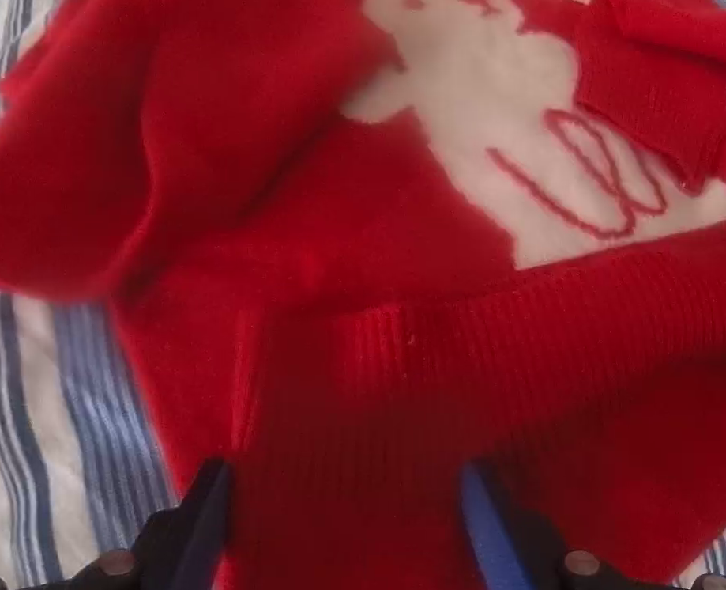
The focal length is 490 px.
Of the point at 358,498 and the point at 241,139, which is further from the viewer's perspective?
the point at 241,139

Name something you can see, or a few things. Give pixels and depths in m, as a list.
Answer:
- small red knit sweater [350,309]: 0.132 m

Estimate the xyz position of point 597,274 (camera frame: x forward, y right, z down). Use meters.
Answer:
(0.129, 0.067, -0.007)

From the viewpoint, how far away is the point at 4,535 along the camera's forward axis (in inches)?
4.08

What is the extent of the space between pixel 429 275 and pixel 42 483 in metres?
0.129

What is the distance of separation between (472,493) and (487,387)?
2.8cm

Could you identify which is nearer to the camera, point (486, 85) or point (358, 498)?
point (358, 498)

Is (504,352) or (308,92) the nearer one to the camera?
(504,352)

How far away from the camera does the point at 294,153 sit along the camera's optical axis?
151mm

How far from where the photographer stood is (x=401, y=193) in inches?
5.75

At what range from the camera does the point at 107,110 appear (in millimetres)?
132

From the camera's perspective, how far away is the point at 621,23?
0.184 m

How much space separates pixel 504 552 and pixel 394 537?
0.107 feet

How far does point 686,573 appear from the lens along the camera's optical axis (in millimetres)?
101

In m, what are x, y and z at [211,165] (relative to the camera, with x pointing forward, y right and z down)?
(0.138, -0.045, -0.039)

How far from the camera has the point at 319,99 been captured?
15.2 cm

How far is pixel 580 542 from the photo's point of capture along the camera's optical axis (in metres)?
0.103

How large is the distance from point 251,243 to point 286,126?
0.040 meters
